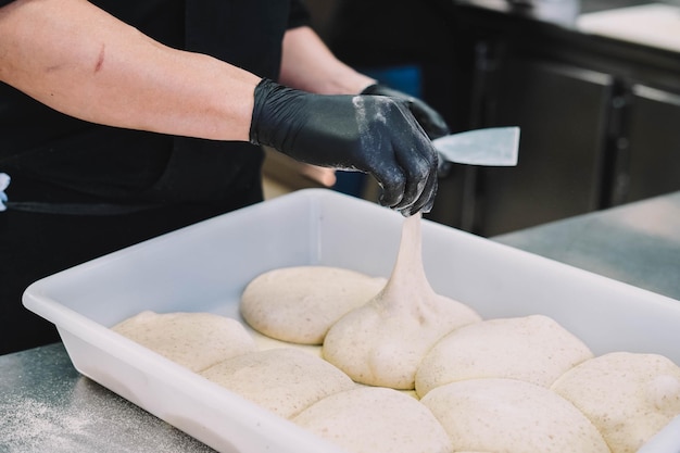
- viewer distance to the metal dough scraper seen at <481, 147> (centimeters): 142
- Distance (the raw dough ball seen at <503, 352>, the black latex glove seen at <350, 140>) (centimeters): 25
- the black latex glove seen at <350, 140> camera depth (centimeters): 122
